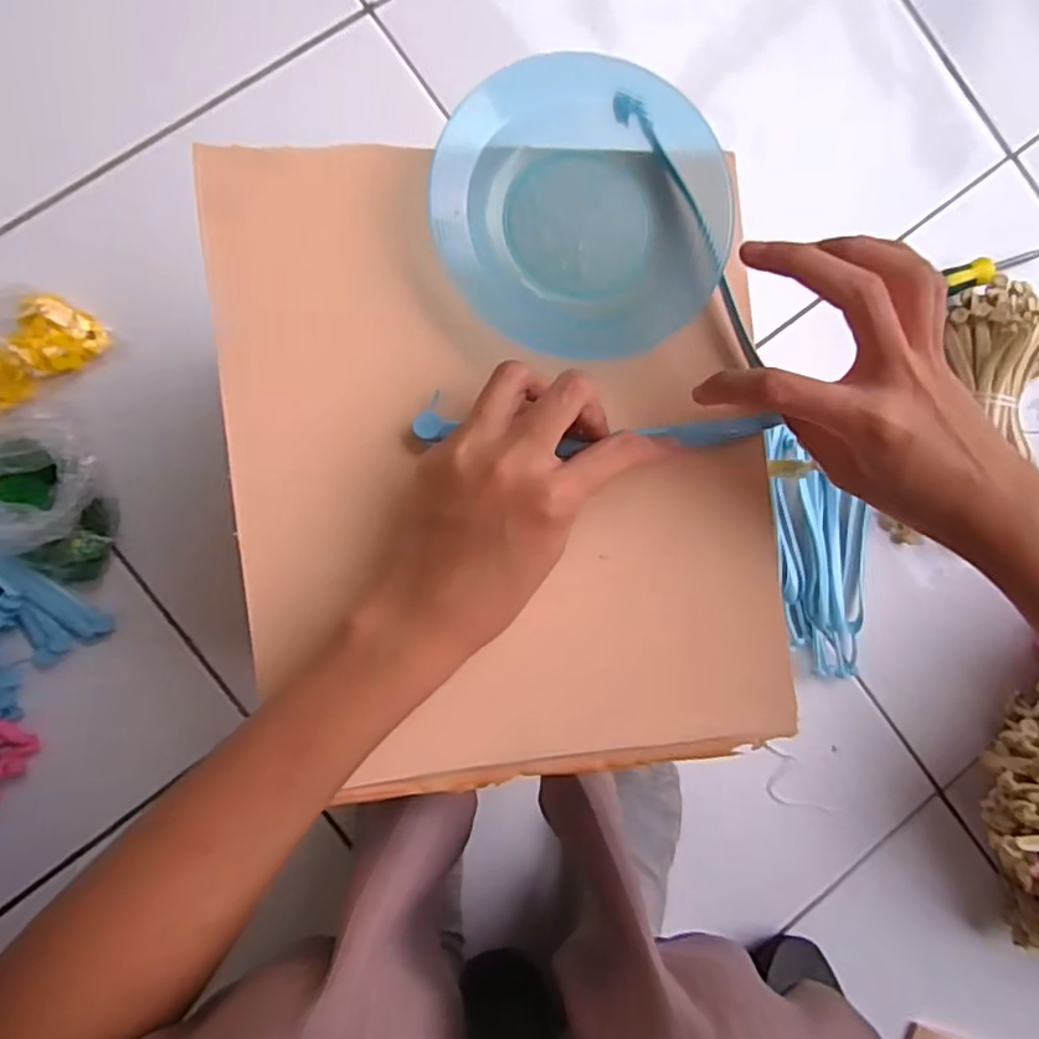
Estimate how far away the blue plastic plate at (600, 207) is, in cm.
31.7
